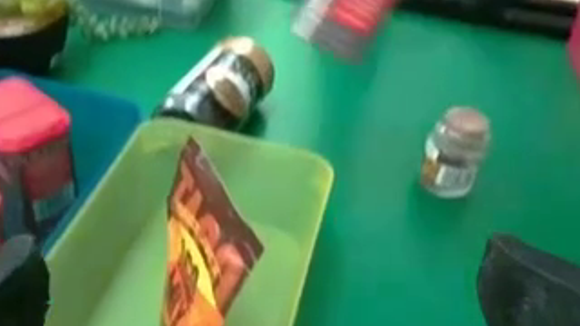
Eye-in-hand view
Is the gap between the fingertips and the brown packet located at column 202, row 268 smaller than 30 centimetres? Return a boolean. true
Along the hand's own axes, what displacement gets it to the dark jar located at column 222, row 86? left 0.1 centimetres, down 3.9 centimetres, forward 33.8 centimetres
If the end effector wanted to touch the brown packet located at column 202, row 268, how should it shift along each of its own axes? left 1.3 centimetres, down 7.7 centimetres, forward 13.3 centimetres
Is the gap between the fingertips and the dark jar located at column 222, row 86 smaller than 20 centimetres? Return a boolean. false
